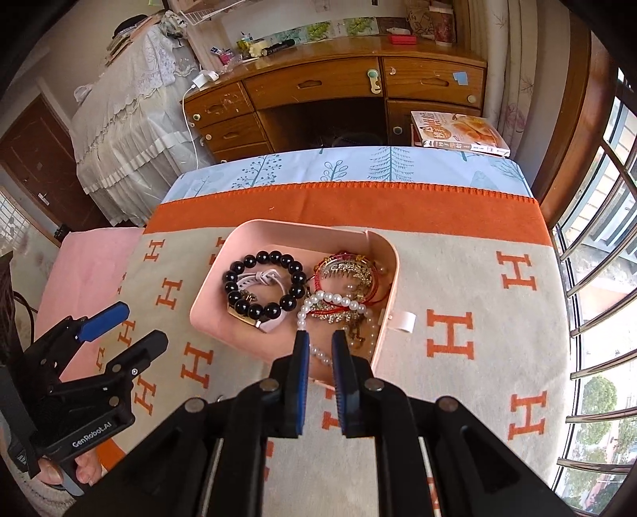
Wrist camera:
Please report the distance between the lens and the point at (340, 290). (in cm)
23.4
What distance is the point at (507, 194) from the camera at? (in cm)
23.8
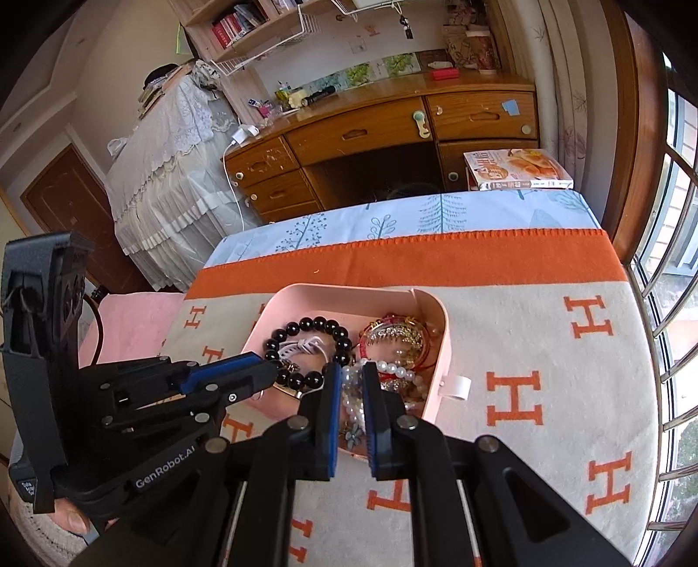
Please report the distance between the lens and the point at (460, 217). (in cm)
30.1
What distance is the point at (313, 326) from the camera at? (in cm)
26.9
